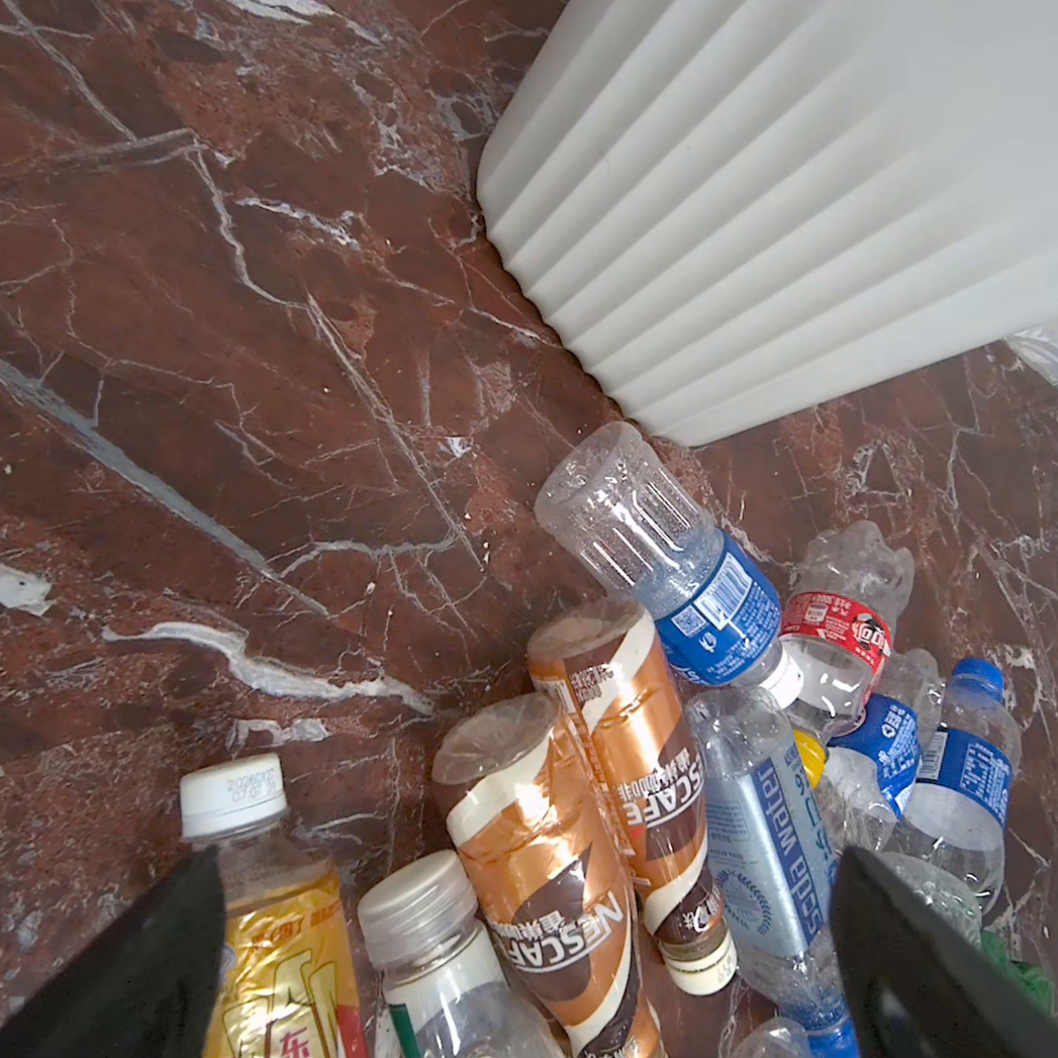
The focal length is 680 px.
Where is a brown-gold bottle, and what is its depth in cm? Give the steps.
Pixel: (558, 876)
Edges: (494, 943), (632, 888)
Span in pixels = sqrt((632 - 494)^2 + (943 - 888)^2) = 149 px
Physical span ≈ 5.4 cm
Depth = focal length * physical span / span in pixels = 680 * 5.4 / 149 = 24.6 cm
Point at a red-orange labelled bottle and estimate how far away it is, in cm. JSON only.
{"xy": [283, 959], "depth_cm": 19.4}
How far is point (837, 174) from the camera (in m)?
0.234
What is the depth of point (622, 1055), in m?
0.263
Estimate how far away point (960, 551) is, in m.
0.579
